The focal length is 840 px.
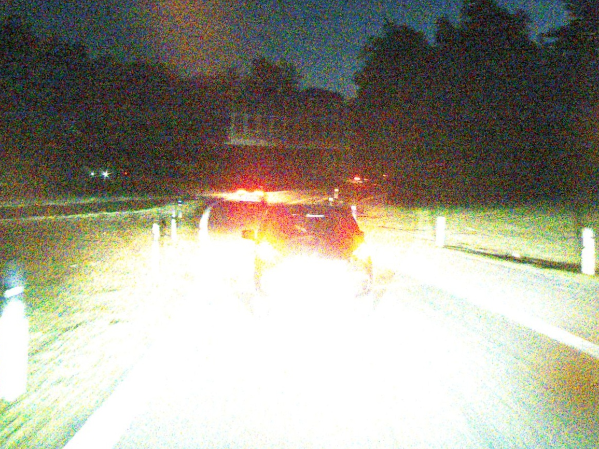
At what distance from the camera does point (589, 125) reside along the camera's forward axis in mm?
51539

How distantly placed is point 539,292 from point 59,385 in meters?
9.40

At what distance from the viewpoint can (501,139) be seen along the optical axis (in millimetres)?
46373

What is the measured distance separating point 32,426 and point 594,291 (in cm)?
1130

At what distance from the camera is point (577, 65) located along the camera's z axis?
151ft

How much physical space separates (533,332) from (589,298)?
3977 millimetres

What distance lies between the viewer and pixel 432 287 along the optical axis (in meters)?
14.9

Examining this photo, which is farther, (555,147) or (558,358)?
(555,147)

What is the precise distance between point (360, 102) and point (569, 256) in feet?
144

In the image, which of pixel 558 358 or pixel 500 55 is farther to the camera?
pixel 500 55

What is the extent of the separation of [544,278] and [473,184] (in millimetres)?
33935

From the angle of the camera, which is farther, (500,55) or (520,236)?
(500,55)

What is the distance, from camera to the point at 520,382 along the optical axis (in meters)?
7.09

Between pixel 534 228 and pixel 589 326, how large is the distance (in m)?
26.5

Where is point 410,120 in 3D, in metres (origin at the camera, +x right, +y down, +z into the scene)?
(7.07, -6.34, 52.95)

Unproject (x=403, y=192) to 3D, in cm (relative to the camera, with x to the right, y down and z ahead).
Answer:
(673, -198, 5369)

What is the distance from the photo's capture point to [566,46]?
4917 centimetres

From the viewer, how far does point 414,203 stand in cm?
5456

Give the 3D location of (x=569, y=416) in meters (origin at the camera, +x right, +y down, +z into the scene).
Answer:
(1.97, 1.34, 6.01)

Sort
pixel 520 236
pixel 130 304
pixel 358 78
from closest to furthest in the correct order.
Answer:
pixel 130 304 < pixel 520 236 < pixel 358 78

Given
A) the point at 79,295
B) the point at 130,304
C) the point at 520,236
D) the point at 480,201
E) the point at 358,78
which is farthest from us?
the point at 358,78

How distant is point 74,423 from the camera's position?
240 inches

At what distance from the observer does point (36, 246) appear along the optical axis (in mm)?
26076
